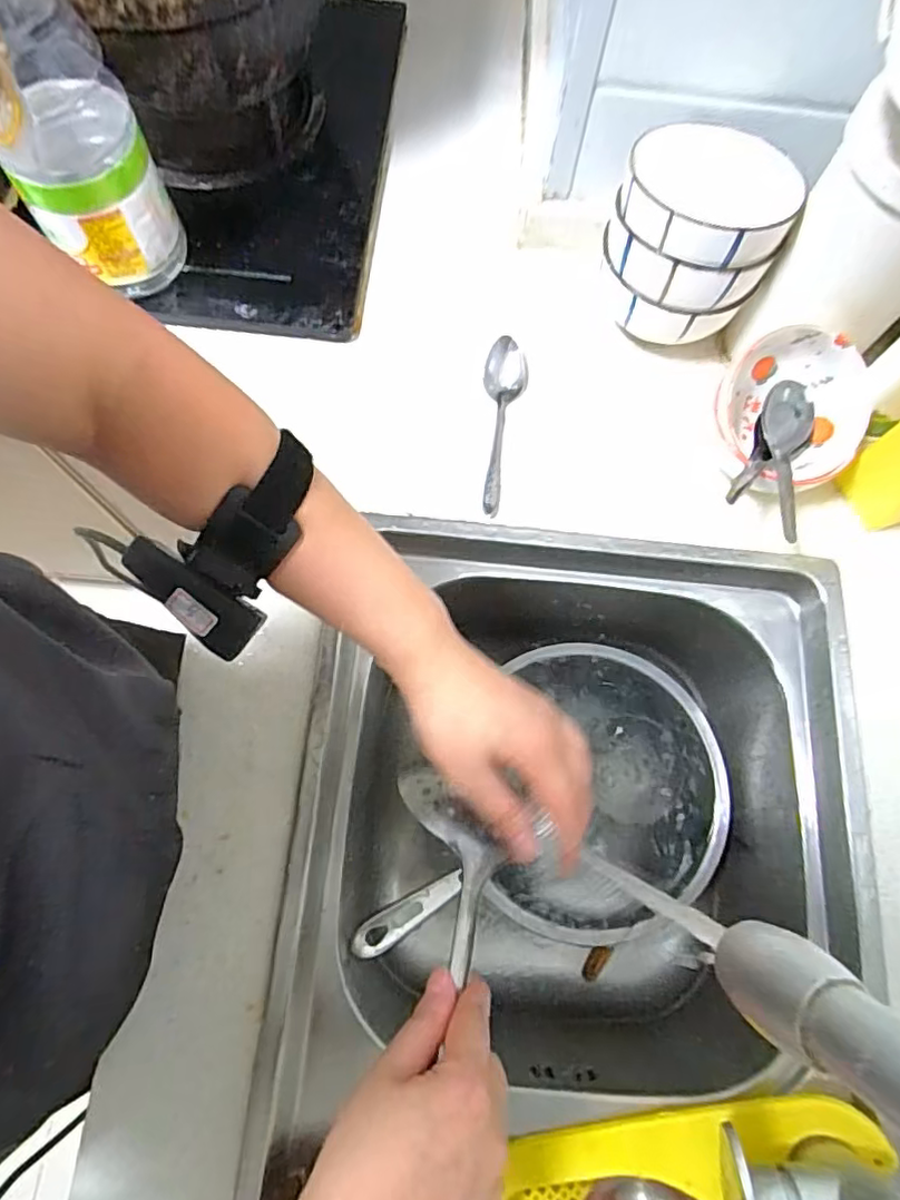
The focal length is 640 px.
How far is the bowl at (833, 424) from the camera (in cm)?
48.6
